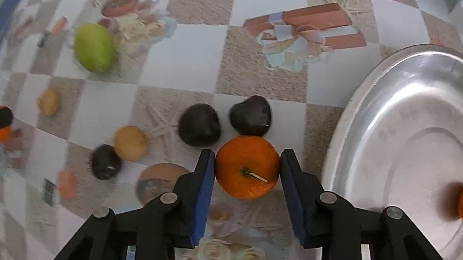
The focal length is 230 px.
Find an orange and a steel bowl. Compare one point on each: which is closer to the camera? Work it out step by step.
Orange: at (247, 163), depth: about 11.3 cm
Steel bowl: at (426, 126), depth: about 14.1 cm
Compare the depths: 11.3 < 14.1
Answer: orange
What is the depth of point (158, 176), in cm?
14.6
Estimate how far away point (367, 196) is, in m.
0.129
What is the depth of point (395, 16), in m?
0.177
